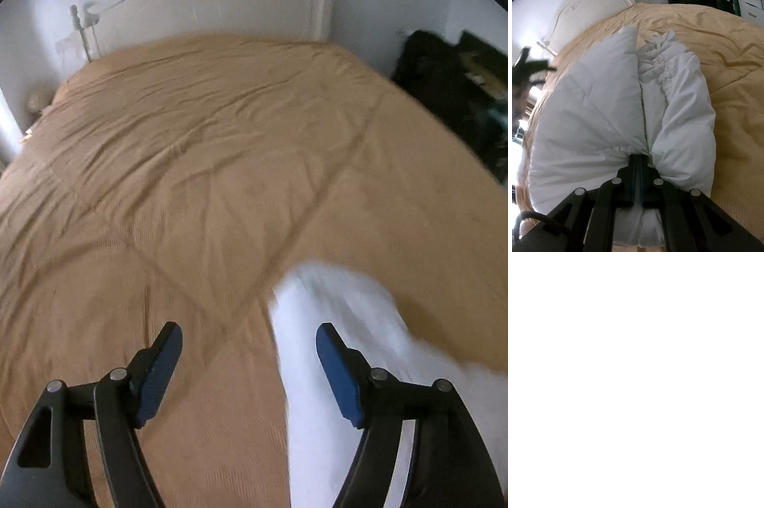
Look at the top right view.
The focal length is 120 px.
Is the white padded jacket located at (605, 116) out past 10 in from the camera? no
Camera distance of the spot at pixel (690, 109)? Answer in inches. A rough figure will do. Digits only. 4
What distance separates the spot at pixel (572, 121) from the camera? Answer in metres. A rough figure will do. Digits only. 0.14
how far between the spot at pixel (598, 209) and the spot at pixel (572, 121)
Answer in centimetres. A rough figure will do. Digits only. 12
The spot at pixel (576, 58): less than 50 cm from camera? no
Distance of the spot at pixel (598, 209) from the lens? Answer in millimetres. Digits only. 51
